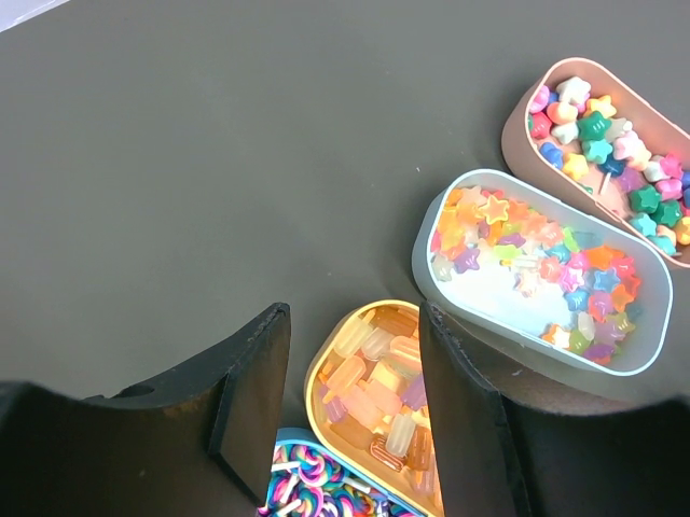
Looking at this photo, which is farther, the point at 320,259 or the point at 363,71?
the point at 363,71

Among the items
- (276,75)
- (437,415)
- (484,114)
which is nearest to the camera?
(437,415)

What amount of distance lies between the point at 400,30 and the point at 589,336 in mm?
283

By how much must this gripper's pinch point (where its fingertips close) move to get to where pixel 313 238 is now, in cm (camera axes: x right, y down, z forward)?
(-2.8, -3.4, 15.3)

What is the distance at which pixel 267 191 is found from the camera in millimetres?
301

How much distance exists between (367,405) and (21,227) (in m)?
0.25

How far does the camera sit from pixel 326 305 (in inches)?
11.69

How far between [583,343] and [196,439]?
1.056 ft

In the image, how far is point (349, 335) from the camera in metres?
0.26

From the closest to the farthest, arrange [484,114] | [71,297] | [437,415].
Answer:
[437,415]
[71,297]
[484,114]

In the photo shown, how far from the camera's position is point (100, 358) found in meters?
0.27

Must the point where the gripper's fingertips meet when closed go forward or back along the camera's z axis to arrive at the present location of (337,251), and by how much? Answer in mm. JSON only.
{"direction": "forward", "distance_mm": 155}

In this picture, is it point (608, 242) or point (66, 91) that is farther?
point (608, 242)

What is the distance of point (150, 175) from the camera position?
0.29 meters

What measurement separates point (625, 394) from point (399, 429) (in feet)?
0.63

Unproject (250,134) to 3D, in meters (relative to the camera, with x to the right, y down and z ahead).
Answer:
(-0.072, -0.091, 0.305)

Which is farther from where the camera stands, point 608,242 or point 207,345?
point 608,242

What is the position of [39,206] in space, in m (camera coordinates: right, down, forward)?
(-0.204, -0.035, 0.273)

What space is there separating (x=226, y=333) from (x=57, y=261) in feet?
0.39

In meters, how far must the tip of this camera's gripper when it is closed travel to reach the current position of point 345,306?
0.15

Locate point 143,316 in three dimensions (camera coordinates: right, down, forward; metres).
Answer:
(-0.135, 0.037, 0.274)

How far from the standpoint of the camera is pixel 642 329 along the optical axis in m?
0.31

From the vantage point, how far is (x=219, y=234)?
0.29m

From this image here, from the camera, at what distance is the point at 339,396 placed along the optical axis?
0.27 metres

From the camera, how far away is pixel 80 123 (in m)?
0.28

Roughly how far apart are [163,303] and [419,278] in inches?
6.84

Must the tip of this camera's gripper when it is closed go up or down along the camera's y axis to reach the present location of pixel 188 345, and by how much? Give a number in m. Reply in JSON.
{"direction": "down", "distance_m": 0.038}
